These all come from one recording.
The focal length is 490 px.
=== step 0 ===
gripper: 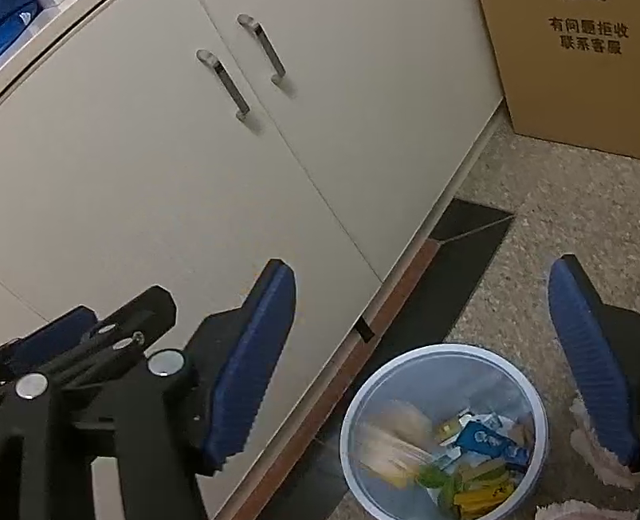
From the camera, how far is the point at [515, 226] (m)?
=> 0.938 m.
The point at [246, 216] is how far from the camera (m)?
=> 0.651 m.
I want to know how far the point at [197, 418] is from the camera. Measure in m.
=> 0.079 m.
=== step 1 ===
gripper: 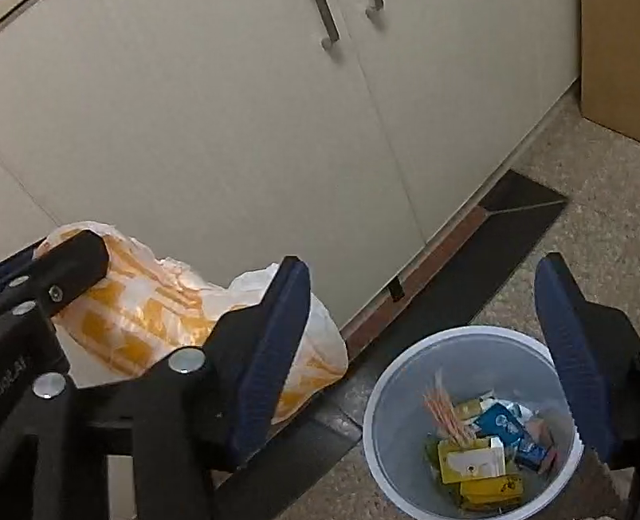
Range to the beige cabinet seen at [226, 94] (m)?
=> 0.469 m.
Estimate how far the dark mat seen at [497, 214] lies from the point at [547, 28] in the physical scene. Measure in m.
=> 0.377 m.
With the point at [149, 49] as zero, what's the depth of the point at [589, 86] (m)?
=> 0.477 m.
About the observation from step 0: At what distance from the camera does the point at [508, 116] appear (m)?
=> 1.077 m.
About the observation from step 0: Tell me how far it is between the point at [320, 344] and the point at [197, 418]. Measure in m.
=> 0.779 m.
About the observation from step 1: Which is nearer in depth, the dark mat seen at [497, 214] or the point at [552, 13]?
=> The point at [552, 13].
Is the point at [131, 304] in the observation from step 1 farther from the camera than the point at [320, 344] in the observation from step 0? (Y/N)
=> N.
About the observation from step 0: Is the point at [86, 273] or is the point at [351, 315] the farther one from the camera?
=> The point at [351, 315].
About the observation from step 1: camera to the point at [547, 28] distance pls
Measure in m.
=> 0.743 m.
